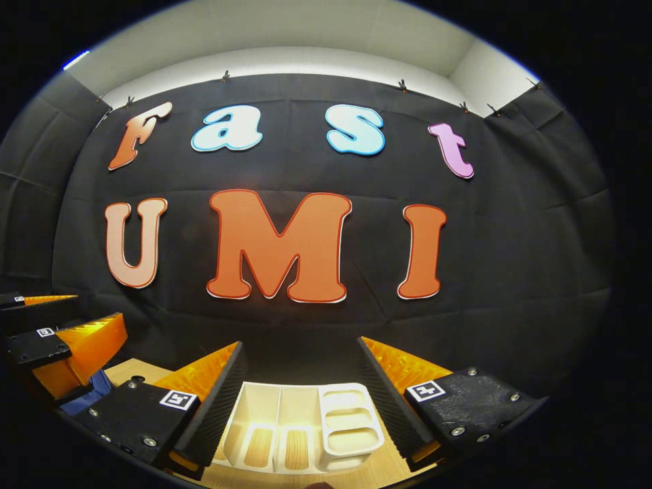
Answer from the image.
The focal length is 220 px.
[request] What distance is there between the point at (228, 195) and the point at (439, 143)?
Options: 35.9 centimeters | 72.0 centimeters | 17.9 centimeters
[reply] 72.0 centimeters
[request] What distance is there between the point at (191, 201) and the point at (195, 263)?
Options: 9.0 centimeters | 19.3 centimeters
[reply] 19.3 centimeters
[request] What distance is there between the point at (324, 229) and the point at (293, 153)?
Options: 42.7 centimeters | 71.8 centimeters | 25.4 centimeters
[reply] 25.4 centimeters
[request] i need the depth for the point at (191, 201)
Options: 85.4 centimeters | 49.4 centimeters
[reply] 49.4 centimeters
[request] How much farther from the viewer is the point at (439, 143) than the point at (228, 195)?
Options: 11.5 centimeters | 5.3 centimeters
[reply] 11.5 centimeters
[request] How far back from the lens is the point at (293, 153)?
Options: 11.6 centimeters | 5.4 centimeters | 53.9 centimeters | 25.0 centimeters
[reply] 53.9 centimeters
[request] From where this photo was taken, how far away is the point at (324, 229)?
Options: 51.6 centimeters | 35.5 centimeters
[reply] 51.6 centimeters
